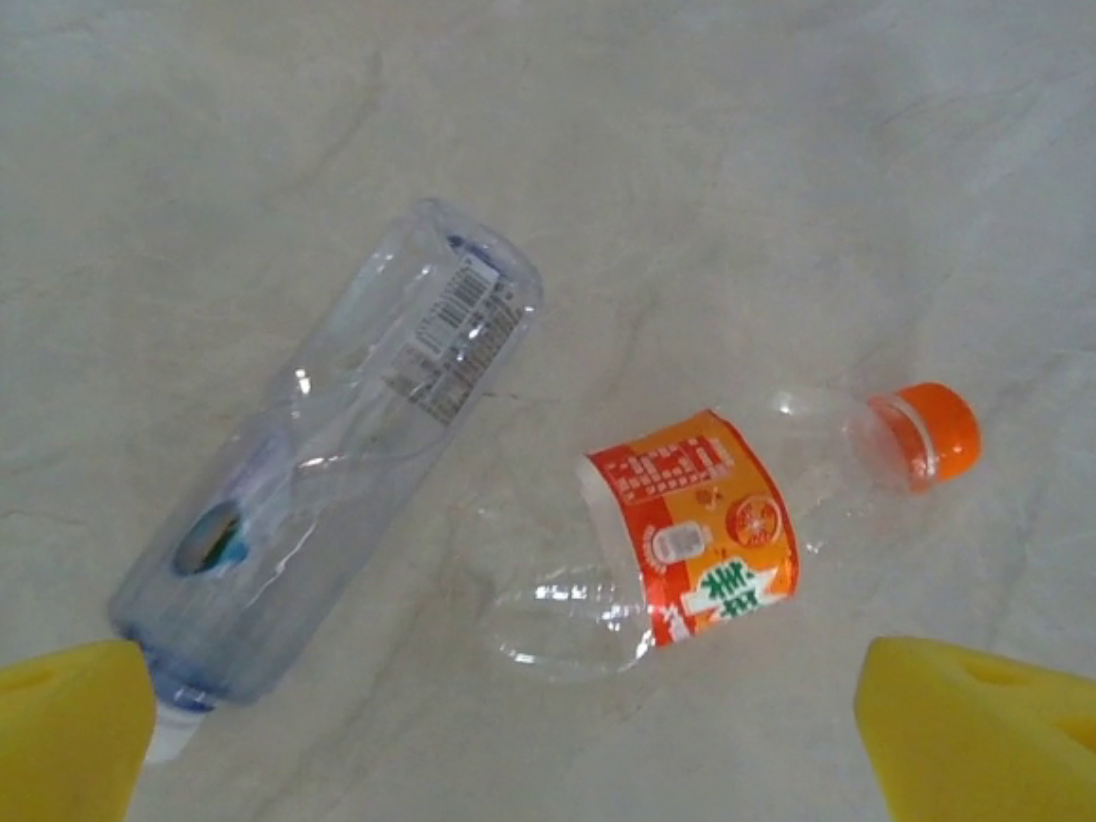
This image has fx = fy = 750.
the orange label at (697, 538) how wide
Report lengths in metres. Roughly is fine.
0.04 metres
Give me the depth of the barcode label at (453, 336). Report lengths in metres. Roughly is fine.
0.21 metres
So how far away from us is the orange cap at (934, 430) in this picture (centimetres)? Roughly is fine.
21 centimetres
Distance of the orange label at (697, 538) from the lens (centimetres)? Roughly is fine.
19 centimetres
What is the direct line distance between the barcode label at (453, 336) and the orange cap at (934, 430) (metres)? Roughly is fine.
0.14 metres
